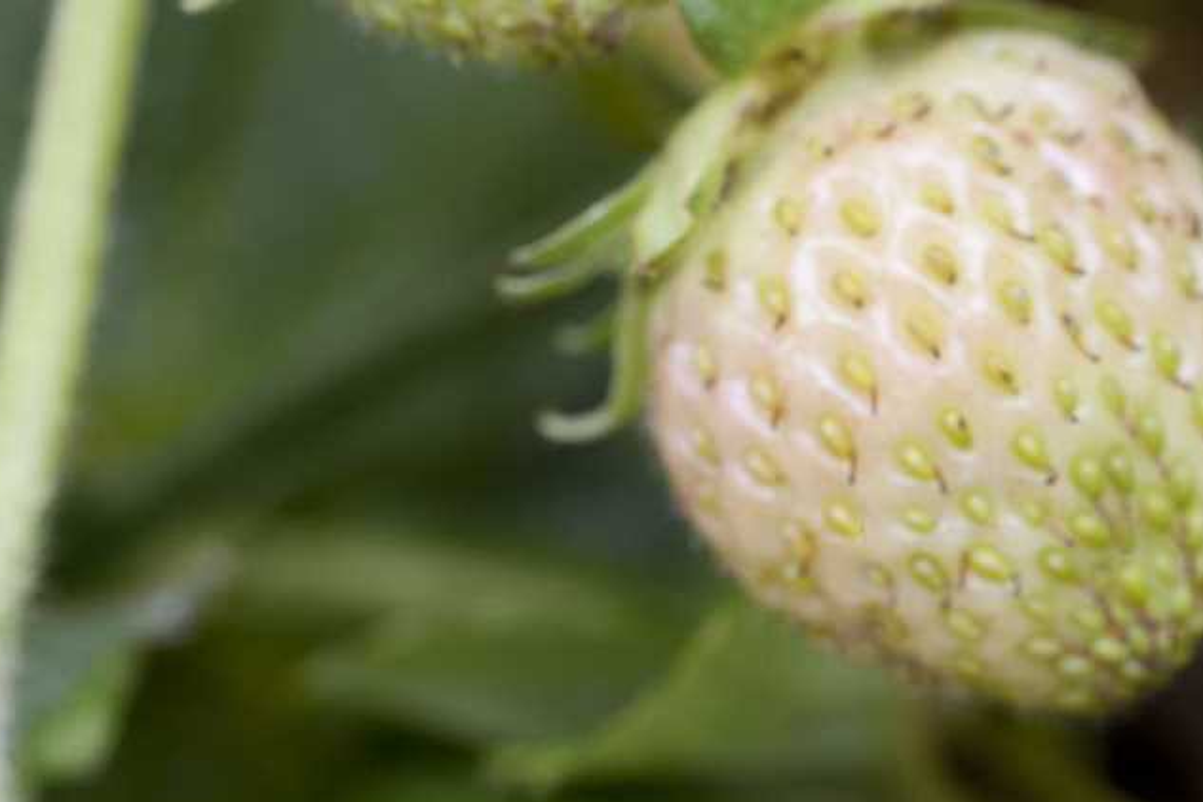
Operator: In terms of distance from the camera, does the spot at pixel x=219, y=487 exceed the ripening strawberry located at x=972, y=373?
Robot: yes
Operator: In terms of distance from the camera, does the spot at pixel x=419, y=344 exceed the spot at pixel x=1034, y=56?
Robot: yes
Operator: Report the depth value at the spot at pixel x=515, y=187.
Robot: 21.2 cm
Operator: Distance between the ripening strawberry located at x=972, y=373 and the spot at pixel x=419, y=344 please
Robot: 7.0 cm
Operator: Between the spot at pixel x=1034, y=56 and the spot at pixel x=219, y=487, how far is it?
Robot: 7.0 cm
